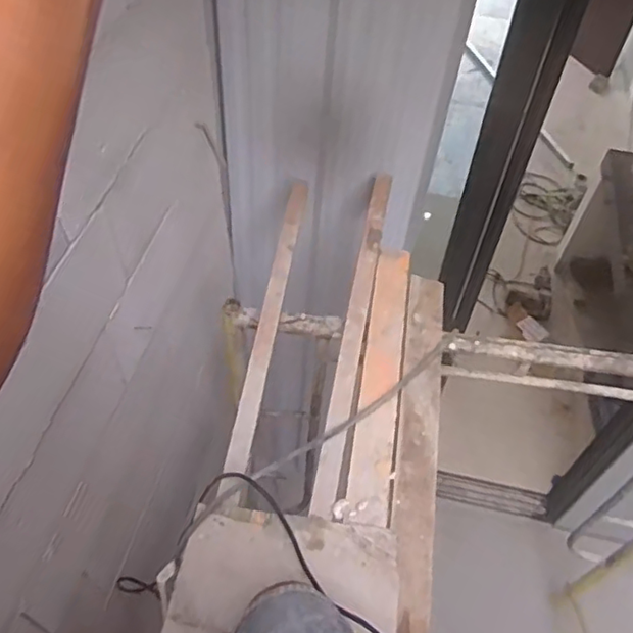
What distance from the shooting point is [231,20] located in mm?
1283

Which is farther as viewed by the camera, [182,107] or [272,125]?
[272,125]

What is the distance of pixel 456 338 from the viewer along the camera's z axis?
1232mm

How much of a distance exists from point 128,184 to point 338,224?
0.681m

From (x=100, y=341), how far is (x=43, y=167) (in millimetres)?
886

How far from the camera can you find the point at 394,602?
2.872 feet

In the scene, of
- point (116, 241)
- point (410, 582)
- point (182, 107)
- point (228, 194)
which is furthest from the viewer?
point (228, 194)

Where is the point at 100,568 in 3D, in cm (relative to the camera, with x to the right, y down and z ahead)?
(-46.8, 54.5, 133.1)

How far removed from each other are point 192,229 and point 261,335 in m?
0.438

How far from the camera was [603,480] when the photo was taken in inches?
89.93

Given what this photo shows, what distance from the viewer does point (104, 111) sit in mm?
929

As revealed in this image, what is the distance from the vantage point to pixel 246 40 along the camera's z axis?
4.289ft

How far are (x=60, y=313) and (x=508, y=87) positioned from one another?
1.018m

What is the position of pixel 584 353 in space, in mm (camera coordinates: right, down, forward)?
(540, 75, 1237)

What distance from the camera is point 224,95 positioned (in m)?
1.420

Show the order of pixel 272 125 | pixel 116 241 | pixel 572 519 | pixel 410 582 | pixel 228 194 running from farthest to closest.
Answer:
pixel 572 519 → pixel 228 194 → pixel 272 125 → pixel 116 241 → pixel 410 582

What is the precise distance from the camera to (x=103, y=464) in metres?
1.197

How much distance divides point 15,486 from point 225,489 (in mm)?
302

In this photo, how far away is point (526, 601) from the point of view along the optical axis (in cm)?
253.9

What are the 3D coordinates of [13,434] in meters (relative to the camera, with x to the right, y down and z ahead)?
(-0.429, 0.167, 0.871)

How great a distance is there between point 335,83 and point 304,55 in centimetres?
8.7

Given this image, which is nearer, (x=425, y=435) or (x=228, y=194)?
(x=425, y=435)

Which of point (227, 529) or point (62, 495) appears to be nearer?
point (227, 529)
